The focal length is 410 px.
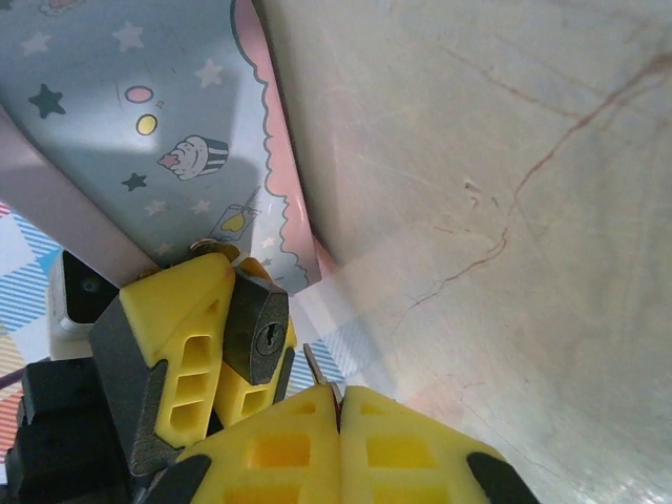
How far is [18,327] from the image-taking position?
653 millimetres

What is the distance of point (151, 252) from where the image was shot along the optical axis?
13.6cm

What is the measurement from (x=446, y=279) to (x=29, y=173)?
105 millimetres

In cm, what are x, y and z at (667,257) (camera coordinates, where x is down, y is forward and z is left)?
(0.0, 4.3, -3.5)

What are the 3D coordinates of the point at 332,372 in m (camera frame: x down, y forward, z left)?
(0.205, 0.712, -0.002)

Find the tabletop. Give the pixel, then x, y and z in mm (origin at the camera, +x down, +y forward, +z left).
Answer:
(504, 159), at (-13, 57, -24)

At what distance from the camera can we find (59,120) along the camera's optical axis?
10.2 centimetres

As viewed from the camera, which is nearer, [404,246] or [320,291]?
[404,246]

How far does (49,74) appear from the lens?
0.097 meters

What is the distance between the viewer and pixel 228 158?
0.415ft

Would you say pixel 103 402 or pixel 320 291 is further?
pixel 320 291

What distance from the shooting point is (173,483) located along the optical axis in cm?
5.7

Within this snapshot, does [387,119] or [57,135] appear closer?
[387,119]

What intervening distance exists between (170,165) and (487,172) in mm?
88

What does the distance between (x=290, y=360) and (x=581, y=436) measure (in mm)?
106

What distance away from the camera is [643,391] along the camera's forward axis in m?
0.056

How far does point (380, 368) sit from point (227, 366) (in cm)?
13.5

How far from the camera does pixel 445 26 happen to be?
0.054 m
